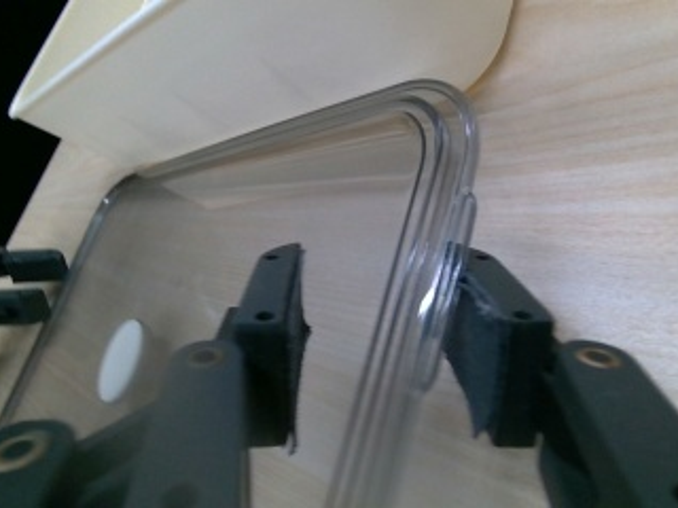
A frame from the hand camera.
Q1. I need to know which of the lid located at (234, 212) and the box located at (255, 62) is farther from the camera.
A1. lid

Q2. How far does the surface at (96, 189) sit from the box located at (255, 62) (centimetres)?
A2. 26.9

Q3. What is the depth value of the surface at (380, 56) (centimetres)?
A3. 13.0

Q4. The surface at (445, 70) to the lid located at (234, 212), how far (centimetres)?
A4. 11.4

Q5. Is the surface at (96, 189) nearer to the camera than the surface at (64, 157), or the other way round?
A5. surface at (96, 189)

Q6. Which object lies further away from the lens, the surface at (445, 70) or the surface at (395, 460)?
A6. surface at (445, 70)

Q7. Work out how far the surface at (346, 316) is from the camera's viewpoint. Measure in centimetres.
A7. 13.4

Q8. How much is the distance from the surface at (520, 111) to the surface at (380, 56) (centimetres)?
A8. 4.3

